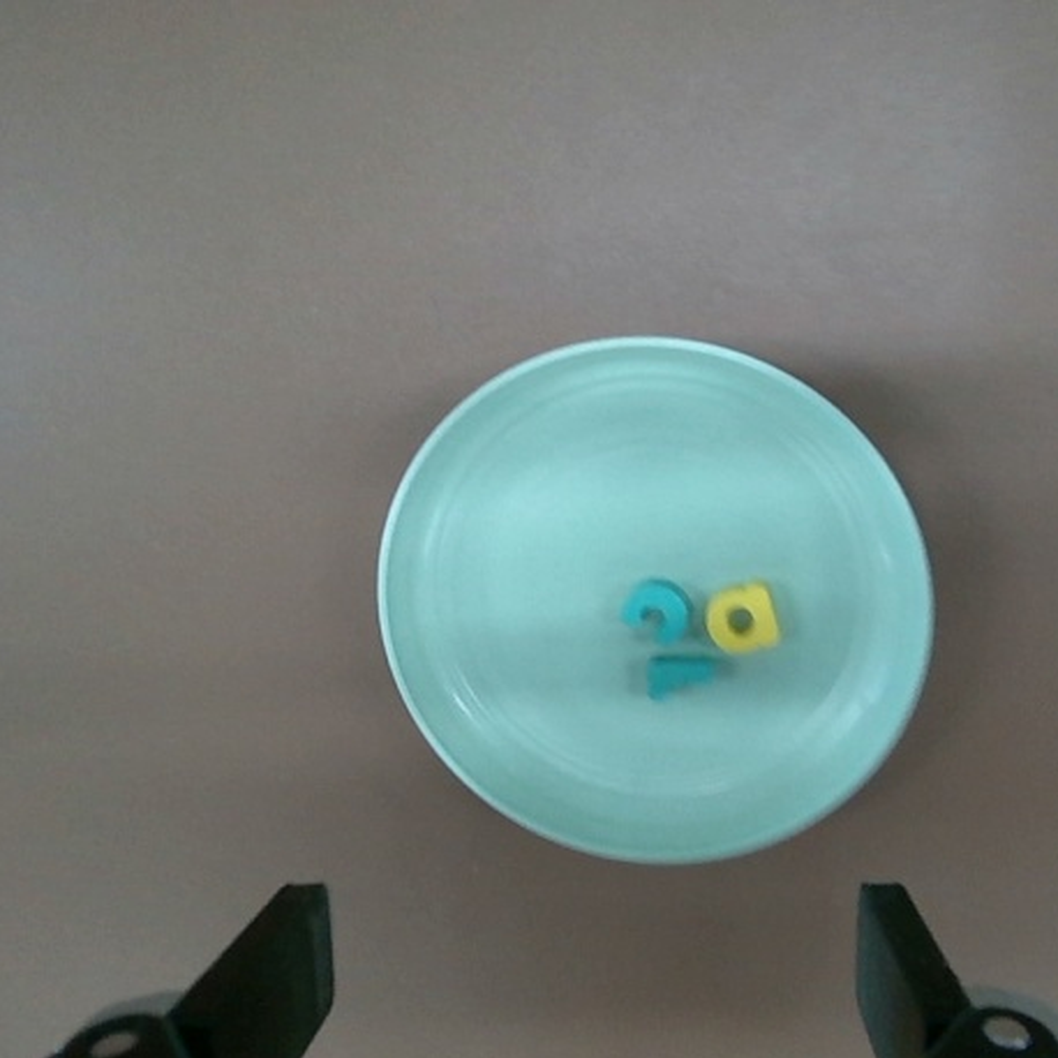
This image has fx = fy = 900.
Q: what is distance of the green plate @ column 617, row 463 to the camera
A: 32.6 centimeters
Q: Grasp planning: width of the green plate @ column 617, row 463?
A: 19.7 centimeters
